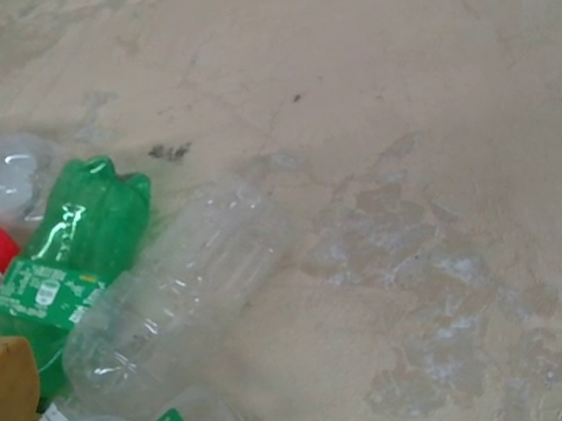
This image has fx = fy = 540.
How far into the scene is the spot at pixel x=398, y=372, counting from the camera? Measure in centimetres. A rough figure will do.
approximately 28 cm

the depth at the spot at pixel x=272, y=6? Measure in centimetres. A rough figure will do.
approximately 45 cm

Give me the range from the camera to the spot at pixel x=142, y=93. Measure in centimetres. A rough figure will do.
approximately 42 cm

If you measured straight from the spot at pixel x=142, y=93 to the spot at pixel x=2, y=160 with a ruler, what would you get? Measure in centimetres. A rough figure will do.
approximately 13 cm

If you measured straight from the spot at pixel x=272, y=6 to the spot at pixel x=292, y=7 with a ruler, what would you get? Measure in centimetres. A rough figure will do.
approximately 2 cm

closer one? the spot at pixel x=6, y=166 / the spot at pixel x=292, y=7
the spot at pixel x=6, y=166

